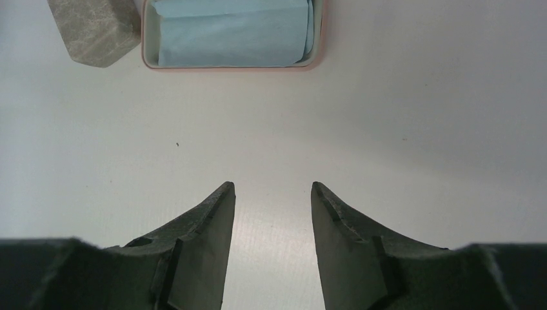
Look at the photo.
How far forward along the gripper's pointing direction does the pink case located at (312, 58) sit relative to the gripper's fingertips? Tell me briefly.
10.1 cm in the pointing direction.
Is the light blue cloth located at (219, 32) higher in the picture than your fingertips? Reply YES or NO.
YES.
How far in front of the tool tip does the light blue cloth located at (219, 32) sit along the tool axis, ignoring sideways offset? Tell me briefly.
Estimated 14.5 cm.
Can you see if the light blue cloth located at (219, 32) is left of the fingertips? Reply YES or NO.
YES
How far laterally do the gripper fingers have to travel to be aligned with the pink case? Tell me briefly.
Maybe 2.9 cm to the right.
